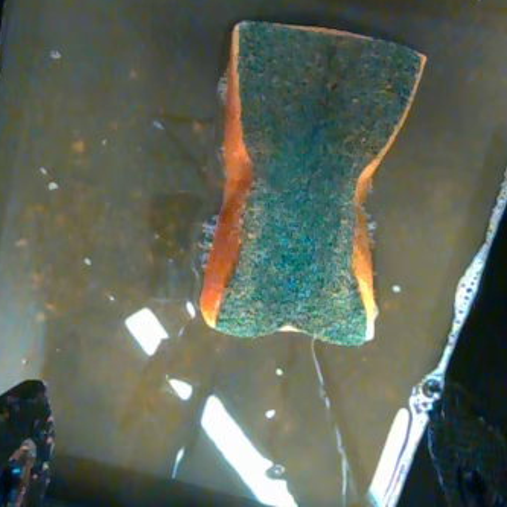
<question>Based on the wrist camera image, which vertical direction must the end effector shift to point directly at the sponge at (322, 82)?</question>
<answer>Up.</answer>
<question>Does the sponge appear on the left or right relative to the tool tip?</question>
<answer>Right.</answer>
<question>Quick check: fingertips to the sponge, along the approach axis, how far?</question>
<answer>About 6.5 centimeters.</answer>
